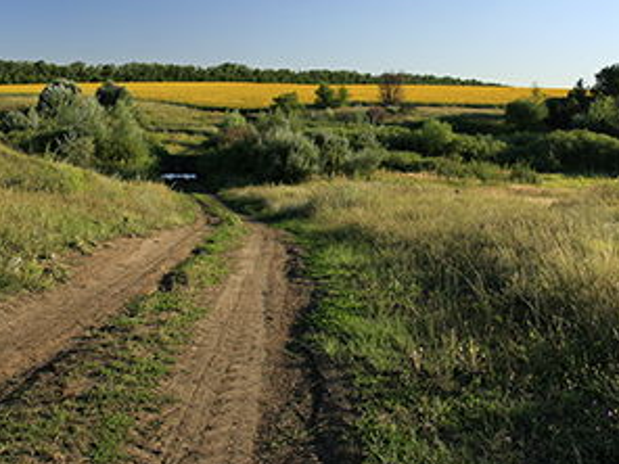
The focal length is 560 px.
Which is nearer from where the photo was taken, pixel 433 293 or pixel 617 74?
pixel 433 293

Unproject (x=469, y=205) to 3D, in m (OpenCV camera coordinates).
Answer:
(4.41, -0.79, 17.41)

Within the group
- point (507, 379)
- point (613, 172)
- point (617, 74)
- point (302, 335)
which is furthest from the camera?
point (617, 74)

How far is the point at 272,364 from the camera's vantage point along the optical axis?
232 inches

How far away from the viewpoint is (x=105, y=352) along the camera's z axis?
550 centimetres

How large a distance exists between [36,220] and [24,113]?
1760 inches

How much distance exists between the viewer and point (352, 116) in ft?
222

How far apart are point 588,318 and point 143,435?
511 centimetres

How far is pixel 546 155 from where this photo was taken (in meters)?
48.2

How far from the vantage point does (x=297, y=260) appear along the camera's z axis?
39.0 feet

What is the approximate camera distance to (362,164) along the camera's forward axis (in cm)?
3737

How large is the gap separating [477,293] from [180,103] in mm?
71486

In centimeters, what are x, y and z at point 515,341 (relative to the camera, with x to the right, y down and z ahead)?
(215, 117, 676)

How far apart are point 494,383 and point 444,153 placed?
44654 millimetres

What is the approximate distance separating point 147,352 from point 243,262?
5604 millimetres

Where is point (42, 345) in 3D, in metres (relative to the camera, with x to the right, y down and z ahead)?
(-2.82, 1.22, 5.60)

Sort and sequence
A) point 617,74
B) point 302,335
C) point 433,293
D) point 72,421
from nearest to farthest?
point 72,421
point 302,335
point 433,293
point 617,74

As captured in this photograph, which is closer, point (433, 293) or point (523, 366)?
point (523, 366)

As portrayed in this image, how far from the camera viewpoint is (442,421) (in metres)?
4.78

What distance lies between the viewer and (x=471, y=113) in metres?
72.3

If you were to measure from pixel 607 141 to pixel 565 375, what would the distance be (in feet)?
157

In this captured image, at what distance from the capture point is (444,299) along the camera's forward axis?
27.6ft
